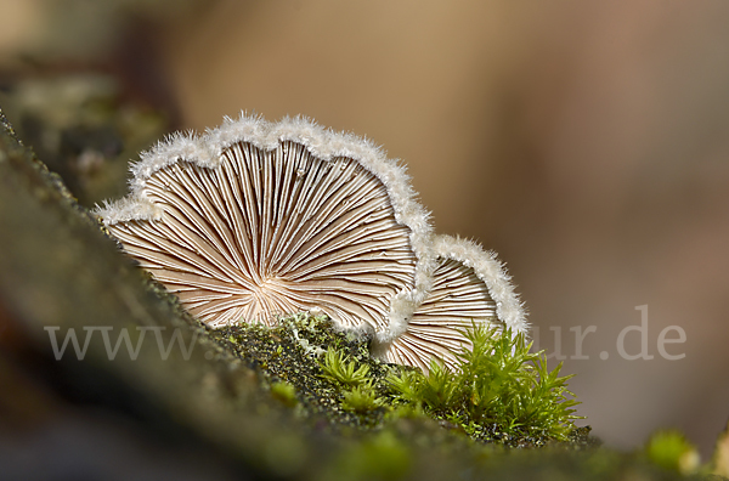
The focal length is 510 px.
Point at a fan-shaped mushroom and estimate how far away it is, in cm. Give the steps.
Position in the image: (277, 226)
Opposite edges: (100, 209), (425, 250)
Apparent size = √((425 − 100)² + (250 − 209)²) = 328 px
Actual size ≈ 2.2 cm
Depth = focal length × actual size / apparent size = 510 × 2.2 / 328 = 3.4 cm
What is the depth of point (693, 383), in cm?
4.9
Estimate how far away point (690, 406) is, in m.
0.049
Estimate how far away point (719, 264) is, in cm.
4.7
